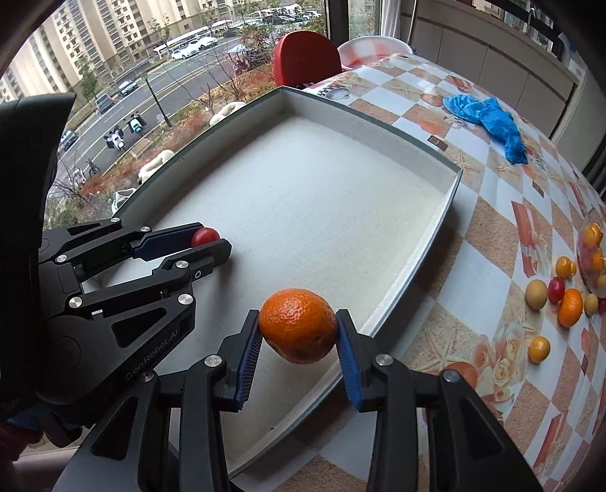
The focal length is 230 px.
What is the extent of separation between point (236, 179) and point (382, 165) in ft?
0.440

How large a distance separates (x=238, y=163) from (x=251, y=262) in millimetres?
105

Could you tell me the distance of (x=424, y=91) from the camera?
26.8 centimetres

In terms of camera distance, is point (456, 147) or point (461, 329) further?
point (456, 147)

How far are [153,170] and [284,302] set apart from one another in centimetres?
77.3

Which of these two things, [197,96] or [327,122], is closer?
[327,122]

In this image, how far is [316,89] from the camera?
259mm

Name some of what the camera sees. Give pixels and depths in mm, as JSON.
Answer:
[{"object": "orange", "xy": [298, 326], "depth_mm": 95}, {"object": "bench", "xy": [485, 234], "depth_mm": 159}]

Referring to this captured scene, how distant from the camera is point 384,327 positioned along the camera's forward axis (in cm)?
14.0

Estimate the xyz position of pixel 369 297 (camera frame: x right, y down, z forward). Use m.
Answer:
(0.047, 0.026, 0.147)

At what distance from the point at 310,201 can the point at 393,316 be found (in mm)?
106

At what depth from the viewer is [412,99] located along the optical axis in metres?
0.254

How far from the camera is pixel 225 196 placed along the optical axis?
0.616 feet

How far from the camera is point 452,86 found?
11.24 inches

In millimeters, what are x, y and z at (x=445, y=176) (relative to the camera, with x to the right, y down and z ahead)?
(128, -71, 163)

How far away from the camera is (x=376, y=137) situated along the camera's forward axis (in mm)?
189

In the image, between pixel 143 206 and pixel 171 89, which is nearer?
pixel 143 206

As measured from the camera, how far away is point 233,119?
0.638 feet
